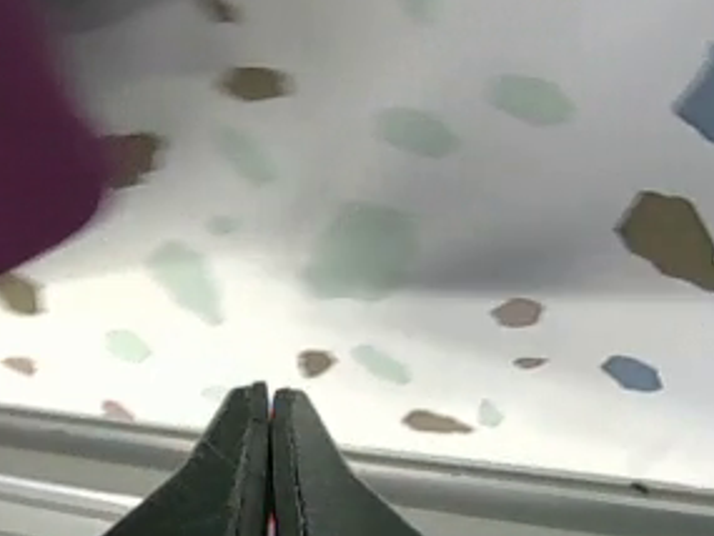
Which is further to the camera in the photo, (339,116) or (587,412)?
(587,412)

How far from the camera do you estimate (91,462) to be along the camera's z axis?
251 mm

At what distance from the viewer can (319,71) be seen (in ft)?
0.422

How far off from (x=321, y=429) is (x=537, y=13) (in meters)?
0.056

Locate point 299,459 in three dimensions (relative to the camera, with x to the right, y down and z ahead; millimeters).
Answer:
(-7, 22, 112)

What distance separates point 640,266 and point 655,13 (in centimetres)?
4.1

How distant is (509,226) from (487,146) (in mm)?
15

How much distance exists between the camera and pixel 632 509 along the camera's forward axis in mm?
188

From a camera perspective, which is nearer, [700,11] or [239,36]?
[700,11]

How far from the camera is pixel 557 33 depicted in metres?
0.114

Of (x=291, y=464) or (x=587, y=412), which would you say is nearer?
(x=291, y=464)

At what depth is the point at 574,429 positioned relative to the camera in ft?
0.567

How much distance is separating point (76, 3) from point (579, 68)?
0.218ft

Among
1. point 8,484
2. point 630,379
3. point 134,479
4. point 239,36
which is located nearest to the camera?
point 239,36

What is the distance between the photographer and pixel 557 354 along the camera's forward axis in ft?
0.521

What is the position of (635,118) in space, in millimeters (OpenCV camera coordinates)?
(33, -18, 120)

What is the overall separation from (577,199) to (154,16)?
0.061 metres

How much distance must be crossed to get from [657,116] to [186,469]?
6.8 centimetres

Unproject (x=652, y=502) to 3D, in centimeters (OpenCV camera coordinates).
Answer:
(5.4, 4.3, 18.4)

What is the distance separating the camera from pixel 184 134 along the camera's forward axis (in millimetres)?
145

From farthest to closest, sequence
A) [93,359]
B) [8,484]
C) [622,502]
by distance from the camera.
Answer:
[8,484]
[93,359]
[622,502]

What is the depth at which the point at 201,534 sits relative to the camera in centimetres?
8.8

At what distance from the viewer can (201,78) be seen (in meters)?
0.135
